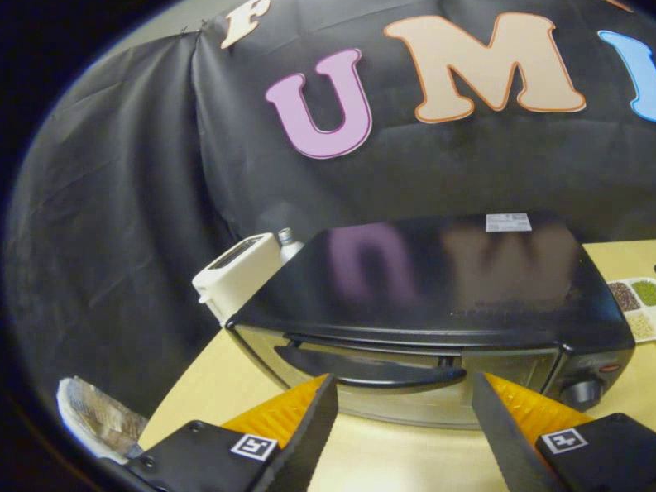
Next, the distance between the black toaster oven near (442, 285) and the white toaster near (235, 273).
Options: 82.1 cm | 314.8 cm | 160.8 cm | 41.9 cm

41.9 cm

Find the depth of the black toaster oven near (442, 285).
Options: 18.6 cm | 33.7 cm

18.6 cm

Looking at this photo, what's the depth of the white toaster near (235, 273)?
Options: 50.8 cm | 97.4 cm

50.8 cm

